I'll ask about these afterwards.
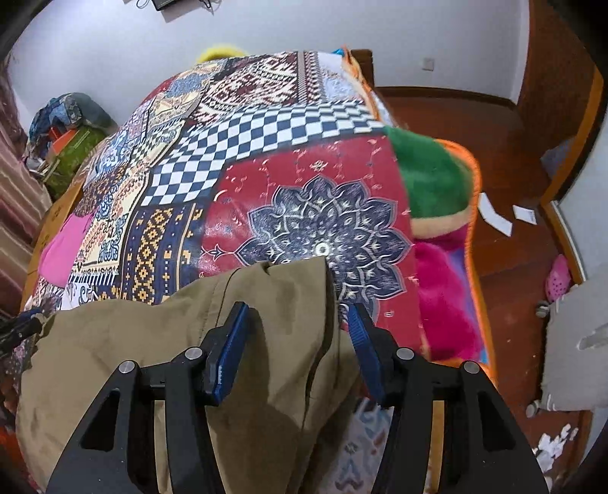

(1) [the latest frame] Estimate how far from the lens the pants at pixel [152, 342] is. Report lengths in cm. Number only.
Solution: 12.0
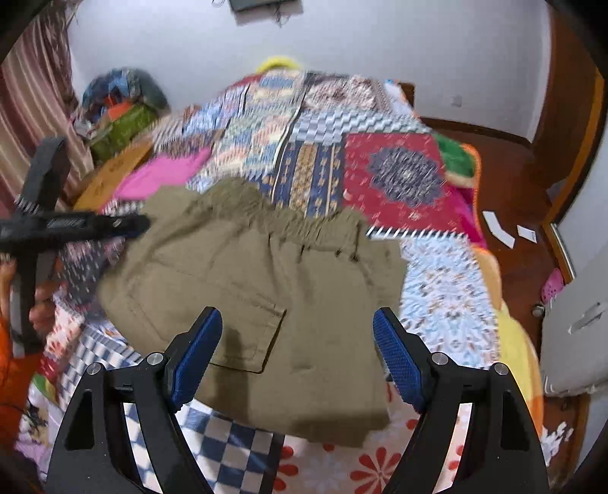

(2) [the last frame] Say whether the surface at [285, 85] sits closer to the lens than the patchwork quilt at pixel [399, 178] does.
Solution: No.
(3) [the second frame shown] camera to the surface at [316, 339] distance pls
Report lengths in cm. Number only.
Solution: 14.0
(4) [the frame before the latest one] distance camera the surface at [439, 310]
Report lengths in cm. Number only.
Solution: 15.6
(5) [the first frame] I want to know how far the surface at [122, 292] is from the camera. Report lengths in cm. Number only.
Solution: 17.0
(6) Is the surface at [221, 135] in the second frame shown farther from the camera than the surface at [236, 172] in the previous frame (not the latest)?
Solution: Yes.
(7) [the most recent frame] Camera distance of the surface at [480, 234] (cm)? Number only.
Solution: 26.9
